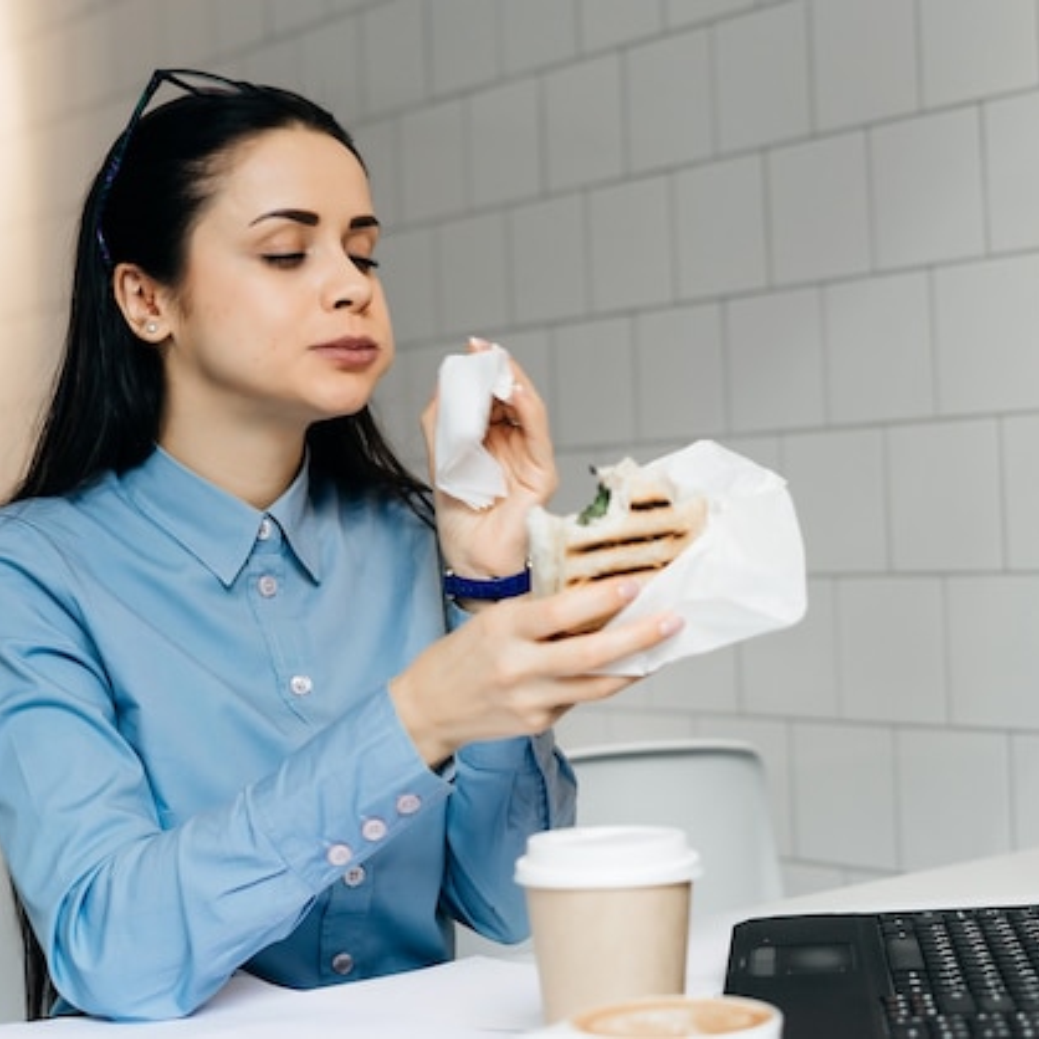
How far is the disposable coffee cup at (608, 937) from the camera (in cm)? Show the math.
Edges: (572, 827), (572, 1020)
Real size: about 9.2 cm
Size in the image = 1020 - 827 = 193 px
Focal length: about 2070 px
Depth = focal length * real size / size in the image = 2070 * 9.2 / 193 = 98.7 cm
